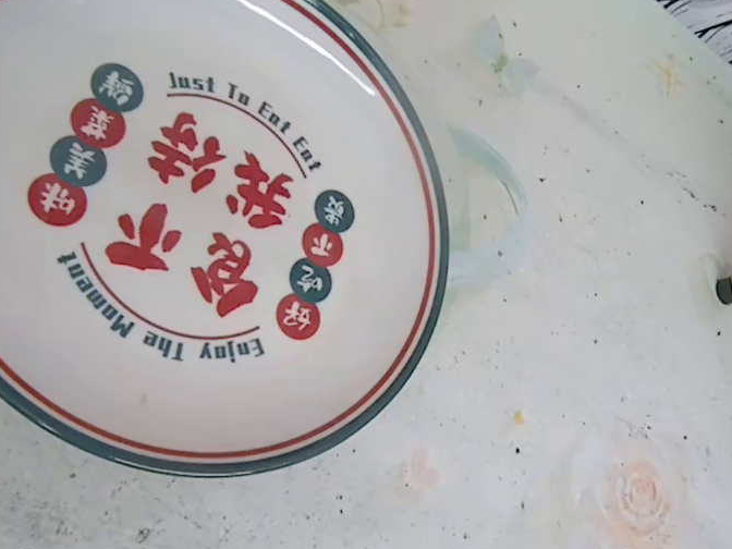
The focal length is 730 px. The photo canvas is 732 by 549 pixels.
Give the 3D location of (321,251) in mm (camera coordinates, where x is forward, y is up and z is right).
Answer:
(326, 9, -16)

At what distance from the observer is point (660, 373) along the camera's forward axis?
0.40m

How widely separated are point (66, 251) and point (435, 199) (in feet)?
0.49

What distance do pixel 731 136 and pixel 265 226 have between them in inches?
14.09

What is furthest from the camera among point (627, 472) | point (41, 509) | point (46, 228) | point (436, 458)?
point (627, 472)

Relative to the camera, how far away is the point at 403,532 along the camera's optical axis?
310mm

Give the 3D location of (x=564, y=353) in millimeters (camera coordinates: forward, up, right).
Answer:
(375, -39, 106)

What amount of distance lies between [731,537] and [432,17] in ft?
1.05

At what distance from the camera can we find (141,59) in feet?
1.03

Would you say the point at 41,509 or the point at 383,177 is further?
the point at 383,177

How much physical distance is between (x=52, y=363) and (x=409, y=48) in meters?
0.22

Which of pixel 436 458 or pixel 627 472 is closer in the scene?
pixel 436 458

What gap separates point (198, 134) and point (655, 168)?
0.931ft

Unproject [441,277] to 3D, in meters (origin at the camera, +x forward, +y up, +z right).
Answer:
(0.326, -0.001, 0.036)

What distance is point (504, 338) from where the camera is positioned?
14.23 inches

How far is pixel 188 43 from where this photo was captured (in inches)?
12.72

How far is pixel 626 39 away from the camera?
469 millimetres

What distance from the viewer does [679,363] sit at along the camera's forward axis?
41.2cm

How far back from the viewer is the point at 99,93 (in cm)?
30.2

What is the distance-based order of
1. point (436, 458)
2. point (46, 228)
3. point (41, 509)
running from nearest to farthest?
1. point (41, 509)
2. point (46, 228)
3. point (436, 458)

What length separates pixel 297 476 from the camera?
29.9 cm

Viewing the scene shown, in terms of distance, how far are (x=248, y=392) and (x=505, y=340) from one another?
13.4 centimetres

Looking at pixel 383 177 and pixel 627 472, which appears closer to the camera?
pixel 383 177
